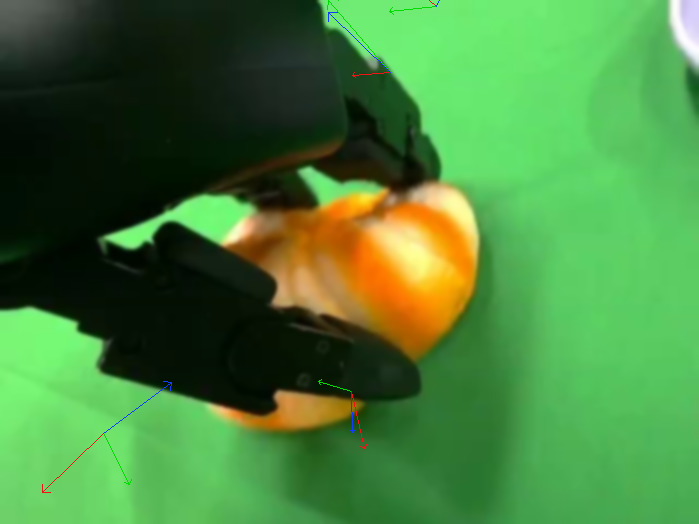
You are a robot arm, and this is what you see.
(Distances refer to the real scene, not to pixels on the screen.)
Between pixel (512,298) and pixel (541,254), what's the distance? Going straight from pixel (512,298) to pixel (541,254) covers 21 mm.
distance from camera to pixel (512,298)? From the lens, pixel (512,298) is about 155 mm away.
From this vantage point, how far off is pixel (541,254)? Measured from the camera, pixel (541,254) is 160 mm away.
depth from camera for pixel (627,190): Measured from the camera, pixel (627,190) is 159 mm away.
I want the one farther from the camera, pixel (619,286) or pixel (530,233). In terms of distance to the camera, between pixel (619,286) and pixel (530,233) the larger belongs to pixel (530,233).
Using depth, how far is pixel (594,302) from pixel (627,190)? The distance from pixel (594,302) to pixel (627,190) is 49 mm.
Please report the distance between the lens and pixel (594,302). The estimated depth of pixel (594,302) from the camera is 142 mm.
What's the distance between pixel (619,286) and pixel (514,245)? A string stretched from pixel (619,286) to pixel (514,245) would measure 39 mm.
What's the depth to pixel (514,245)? From the lens, pixel (514,245) is about 167 mm away.
